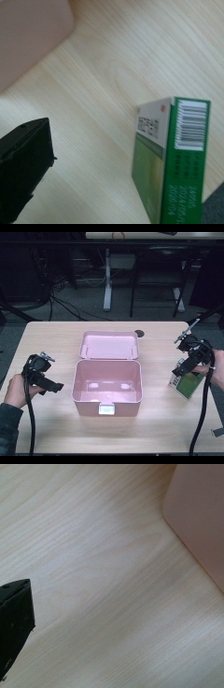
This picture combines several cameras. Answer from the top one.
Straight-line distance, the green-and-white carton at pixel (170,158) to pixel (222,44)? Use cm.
22.1 cm
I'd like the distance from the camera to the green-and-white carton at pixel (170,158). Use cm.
12.5 cm
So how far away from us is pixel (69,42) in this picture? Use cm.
26.7 cm
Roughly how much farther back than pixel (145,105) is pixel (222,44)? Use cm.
5.5 cm
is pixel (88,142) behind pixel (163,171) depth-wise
Yes
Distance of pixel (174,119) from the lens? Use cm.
12.4 cm
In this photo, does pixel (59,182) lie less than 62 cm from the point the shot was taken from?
Yes
